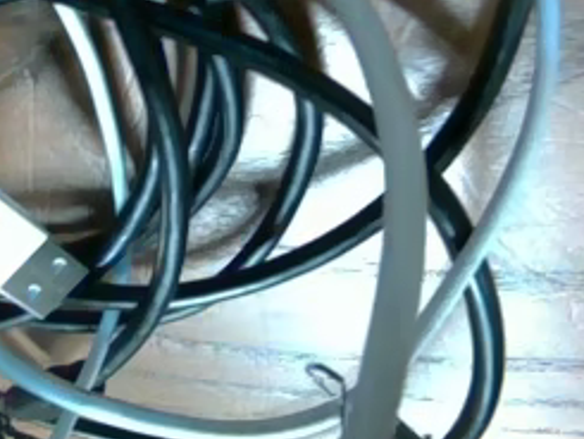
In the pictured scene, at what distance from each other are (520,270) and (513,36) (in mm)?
49

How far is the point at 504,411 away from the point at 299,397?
0.137ft

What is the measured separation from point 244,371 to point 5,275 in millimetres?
65

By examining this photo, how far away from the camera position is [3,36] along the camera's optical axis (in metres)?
0.130

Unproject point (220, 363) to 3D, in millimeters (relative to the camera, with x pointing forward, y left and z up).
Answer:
(172, 16, -32)

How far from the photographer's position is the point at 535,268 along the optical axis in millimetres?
146

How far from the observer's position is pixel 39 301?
12.9cm

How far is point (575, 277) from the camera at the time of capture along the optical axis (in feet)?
0.482

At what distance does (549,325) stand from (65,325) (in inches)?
3.54

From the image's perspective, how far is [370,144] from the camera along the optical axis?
118 mm

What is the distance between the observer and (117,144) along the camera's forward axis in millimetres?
133

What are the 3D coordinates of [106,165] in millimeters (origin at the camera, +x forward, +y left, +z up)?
(143, 35, 10)

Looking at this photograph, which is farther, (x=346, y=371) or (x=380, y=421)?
(x=346, y=371)

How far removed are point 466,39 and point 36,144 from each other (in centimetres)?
7.8

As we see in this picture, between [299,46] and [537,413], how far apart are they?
0.093m

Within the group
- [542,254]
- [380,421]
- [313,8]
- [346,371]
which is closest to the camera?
[380,421]

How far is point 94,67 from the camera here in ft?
0.412

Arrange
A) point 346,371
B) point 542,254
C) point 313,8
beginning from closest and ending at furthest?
point 313,8
point 542,254
point 346,371

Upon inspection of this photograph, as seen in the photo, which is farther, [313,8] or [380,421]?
[313,8]

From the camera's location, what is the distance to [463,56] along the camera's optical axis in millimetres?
124

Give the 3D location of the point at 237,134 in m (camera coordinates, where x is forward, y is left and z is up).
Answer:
(0.130, 0.010, 0.014)

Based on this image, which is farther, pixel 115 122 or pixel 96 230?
pixel 96 230

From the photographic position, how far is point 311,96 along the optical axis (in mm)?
113
